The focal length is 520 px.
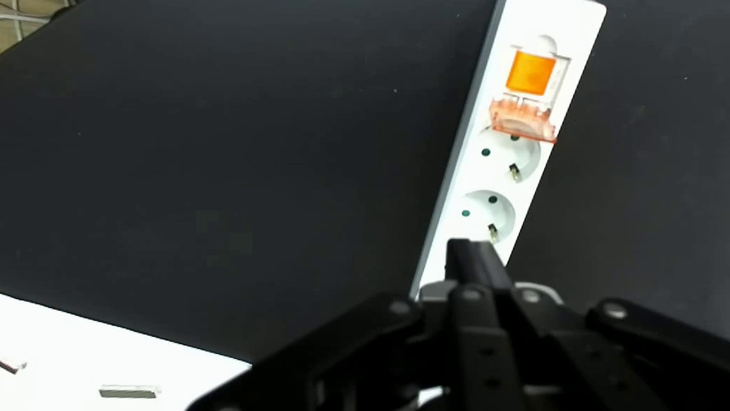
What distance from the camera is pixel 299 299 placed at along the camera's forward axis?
401 millimetres

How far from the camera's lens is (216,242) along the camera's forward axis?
1.269 ft

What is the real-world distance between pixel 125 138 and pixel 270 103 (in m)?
0.107

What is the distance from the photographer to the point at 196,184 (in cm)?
36.7

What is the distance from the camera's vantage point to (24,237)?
404 mm

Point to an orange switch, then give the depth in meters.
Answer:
[532, 72], 0.273 meters

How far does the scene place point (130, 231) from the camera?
1.282 ft

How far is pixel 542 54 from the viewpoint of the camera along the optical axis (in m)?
0.268

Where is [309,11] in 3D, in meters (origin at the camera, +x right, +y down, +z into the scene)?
(-0.032, -0.114, 0.308)

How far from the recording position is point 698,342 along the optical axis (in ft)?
0.347

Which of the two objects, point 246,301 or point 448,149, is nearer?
point 448,149

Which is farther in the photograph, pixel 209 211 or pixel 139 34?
pixel 209 211

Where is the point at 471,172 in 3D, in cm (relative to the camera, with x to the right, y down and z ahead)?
(6.4, -2.0, 31.0)

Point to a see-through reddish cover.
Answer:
(523, 119)

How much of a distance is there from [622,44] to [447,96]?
104 mm

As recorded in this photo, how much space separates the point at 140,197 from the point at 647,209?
1.149ft

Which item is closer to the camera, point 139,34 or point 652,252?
point 139,34

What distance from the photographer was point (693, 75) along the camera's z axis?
11.81 inches

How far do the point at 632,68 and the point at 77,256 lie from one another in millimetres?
411
